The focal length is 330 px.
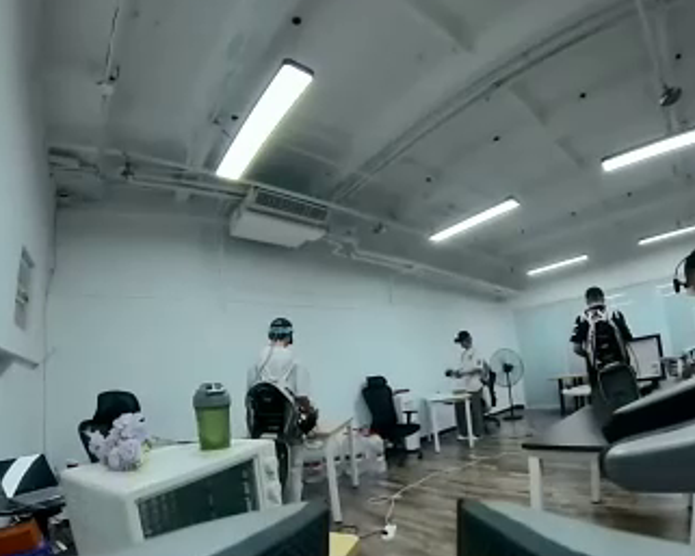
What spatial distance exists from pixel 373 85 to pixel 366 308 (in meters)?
2.887

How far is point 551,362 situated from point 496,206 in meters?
3.953

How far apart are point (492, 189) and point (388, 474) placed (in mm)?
3947

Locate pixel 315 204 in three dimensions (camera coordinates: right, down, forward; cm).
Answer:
(-35.4, -79.8, 359.6)

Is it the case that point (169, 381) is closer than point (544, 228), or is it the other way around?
point (169, 381)

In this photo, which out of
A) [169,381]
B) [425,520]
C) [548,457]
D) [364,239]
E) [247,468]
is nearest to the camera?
[247,468]

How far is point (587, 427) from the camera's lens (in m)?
1.281

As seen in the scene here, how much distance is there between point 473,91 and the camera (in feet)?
8.256

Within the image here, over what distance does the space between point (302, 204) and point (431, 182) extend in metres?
1.702

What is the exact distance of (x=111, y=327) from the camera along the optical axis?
2.818 meters

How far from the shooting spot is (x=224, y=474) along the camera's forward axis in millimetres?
704

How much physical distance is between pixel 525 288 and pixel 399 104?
505.3 centimetres

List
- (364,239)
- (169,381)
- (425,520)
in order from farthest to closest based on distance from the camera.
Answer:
(364,239) → (169,381) → (425,520)

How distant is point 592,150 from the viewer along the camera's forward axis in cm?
334.8

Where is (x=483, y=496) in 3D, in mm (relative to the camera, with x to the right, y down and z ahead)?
(1134, 1832, 2201)

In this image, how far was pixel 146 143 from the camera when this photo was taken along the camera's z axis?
261.4 centimetres

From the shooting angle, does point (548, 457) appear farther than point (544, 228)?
No

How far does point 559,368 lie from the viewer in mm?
5251

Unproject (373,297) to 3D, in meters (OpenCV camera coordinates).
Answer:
(0.372, 0.278, 4.746)

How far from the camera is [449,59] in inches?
90.57

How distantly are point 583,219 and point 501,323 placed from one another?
102.88 inches

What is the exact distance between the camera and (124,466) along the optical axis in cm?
49.2

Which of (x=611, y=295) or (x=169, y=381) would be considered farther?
(x=611, y=295)
